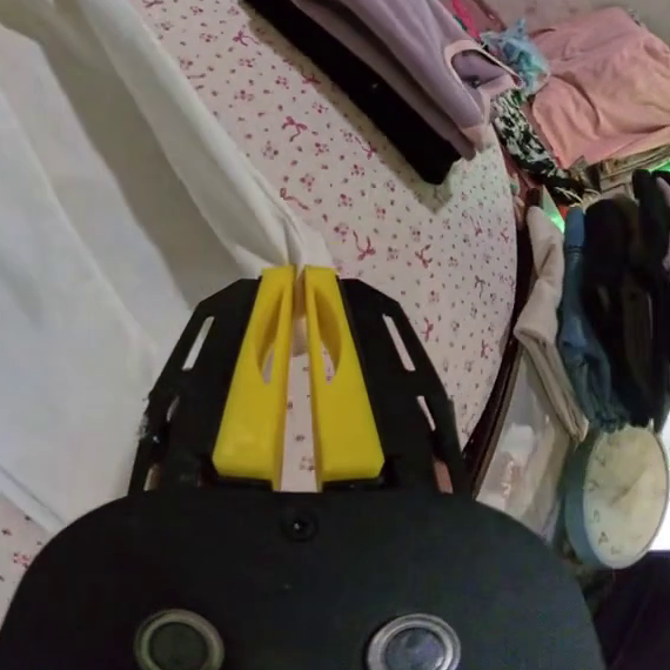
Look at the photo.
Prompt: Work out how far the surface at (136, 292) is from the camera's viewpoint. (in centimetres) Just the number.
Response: 18

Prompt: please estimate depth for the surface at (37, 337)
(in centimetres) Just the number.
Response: 15

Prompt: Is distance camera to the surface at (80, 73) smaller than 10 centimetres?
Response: no

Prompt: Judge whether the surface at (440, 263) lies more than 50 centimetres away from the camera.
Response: no

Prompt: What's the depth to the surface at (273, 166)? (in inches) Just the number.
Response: 10

